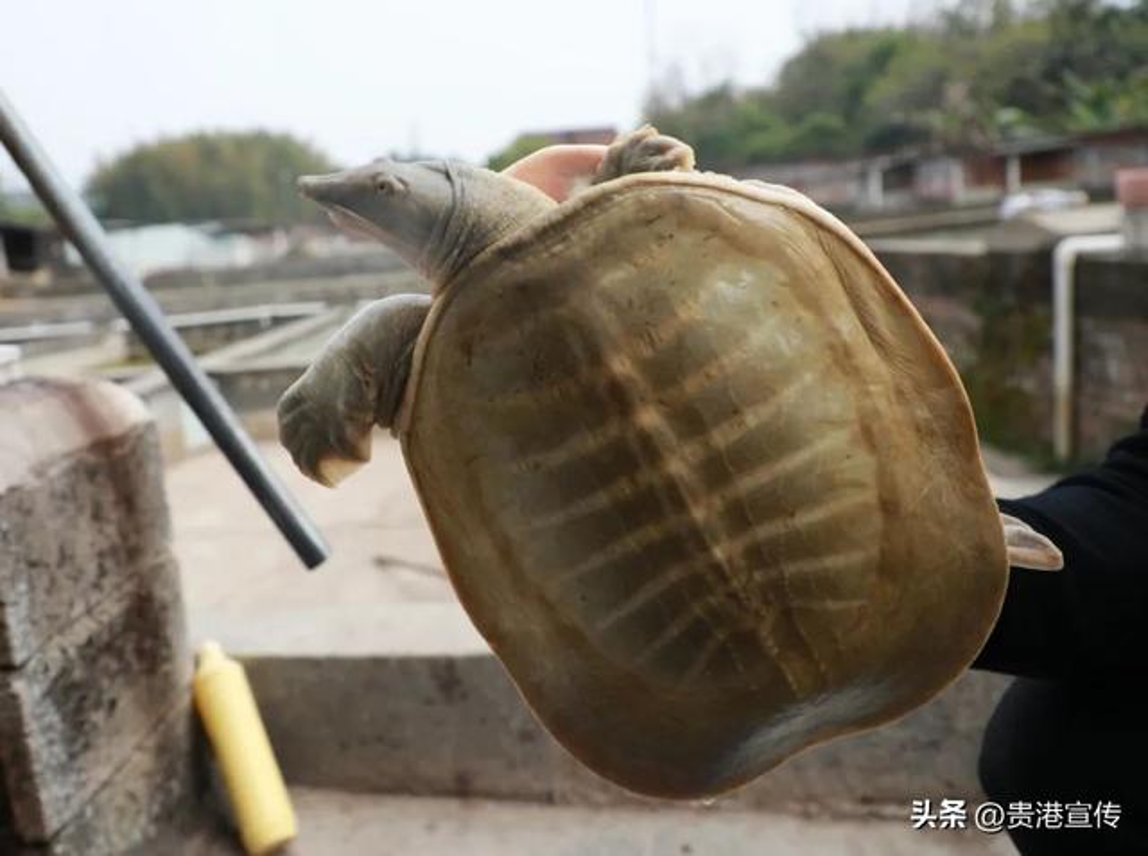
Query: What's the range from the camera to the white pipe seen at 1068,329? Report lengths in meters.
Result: 4.811 meters
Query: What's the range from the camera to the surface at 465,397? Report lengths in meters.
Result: 1.450 meters
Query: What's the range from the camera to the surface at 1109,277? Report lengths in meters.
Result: 4.502 meters
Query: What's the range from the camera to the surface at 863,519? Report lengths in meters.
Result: 1.484 meters
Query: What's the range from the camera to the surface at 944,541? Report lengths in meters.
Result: 1.500 meters
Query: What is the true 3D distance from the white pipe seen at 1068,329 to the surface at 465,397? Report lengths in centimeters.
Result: 375.5 centimeters
